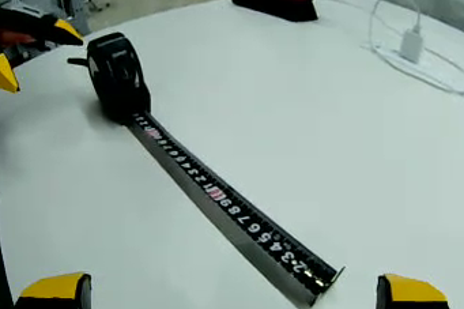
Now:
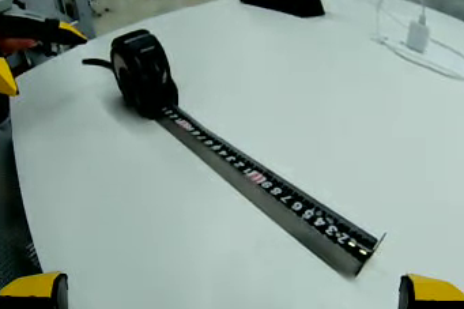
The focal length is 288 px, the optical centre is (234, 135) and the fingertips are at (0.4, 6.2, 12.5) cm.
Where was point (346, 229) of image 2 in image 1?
[304, 257]
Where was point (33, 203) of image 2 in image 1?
[5, 205]
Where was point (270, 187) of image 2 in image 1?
[228, 205]
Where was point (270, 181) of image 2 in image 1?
[229, 199]
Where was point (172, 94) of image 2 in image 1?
[144, 100]
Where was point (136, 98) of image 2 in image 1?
[107, 103]
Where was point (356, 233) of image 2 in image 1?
[314, 263]
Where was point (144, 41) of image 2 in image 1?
[117, 45]
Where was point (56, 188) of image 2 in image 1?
[25, 192]
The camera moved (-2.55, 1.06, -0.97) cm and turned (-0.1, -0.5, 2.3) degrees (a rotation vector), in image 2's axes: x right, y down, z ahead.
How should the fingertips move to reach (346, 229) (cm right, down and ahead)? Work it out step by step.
Match in image 1: (304, 257)
Lens distortion: too large to triangulate
Estimated depth ≈ 16.7 cm
Right of the camera ≈ 7.1 cm
Down from the camera ≈ 6.0 cm
Offset = (right, down, depth) - fingertips = (7.1, 6.0, 16.7) - (0.4, 6.2, 12.5) = (6.7, -0.2, 4.2) cm
Between the fingers? no
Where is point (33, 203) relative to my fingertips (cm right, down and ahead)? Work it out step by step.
Match in image 1: (5, 205)
Lens distortion: too large to triangulate
Estimated depth ≈ 20.5 cm
Right of the camera ≈ -17.8 cm
Down from the camera ≈ 6.0 cm
Offset = (right, down, depth) - fingertips = (-17.8, 6.0, 20.5) - (0.4, 6.2, 12.5) = (-18.2, -0.2, 8.0) cm
Between the fingers? no
